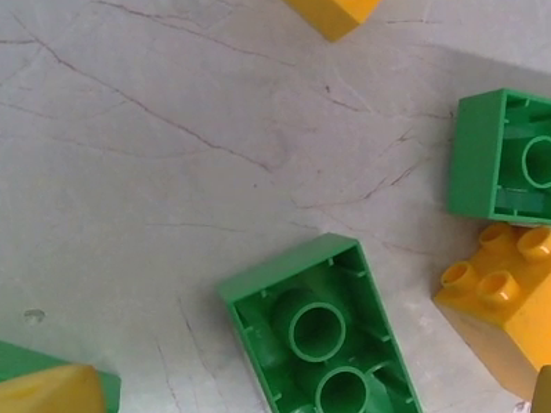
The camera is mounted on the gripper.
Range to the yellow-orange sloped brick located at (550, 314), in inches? 4.8 in
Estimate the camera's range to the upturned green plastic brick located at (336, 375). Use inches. 4.9 in
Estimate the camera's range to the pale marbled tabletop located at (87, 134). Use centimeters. 12.5 cm
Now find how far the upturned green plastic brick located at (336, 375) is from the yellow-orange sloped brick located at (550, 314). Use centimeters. 5.2 cm
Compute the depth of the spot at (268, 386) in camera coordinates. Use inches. 4.6 in
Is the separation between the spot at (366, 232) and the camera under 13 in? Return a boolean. True
